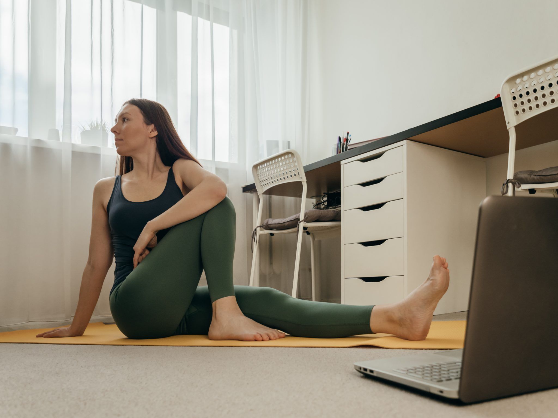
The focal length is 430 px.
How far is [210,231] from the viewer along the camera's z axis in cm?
123

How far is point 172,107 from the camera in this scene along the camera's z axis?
2480mm

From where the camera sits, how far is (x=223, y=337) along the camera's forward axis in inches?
45.1

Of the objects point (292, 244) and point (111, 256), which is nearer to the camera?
point (111, 256)

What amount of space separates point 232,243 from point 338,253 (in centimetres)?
184

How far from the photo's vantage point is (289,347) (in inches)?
39.7

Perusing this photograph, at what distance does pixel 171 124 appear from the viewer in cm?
154

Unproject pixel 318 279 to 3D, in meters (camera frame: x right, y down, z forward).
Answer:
(0.26, 0.45, 2.77)

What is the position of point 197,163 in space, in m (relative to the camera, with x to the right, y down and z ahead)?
(-0.27, -0.15, 1.45)

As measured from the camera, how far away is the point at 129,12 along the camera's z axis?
2.38 metres

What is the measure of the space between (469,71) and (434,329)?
5.27 feet

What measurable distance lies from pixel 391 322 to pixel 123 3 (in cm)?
225

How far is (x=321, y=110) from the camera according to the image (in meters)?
3.28

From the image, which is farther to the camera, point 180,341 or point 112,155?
point 112,155

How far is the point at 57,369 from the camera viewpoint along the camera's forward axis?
832mm

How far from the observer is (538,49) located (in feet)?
6.49

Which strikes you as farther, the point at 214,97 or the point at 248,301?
the point at 214,97

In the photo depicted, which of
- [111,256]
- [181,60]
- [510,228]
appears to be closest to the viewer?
[510,228]

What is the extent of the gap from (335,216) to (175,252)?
117 centimetres

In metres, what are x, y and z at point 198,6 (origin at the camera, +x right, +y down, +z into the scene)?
(-0.50, -1.27, 2.69)

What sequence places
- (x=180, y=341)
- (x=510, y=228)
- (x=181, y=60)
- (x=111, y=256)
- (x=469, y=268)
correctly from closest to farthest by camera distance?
(x=510, y=228) < (x=180, y=341) < (x=111, y=256) < (x=469, y=268) < (x=181, y=60)

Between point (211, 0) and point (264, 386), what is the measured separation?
2.65 m

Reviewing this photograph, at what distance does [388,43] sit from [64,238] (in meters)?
2.28
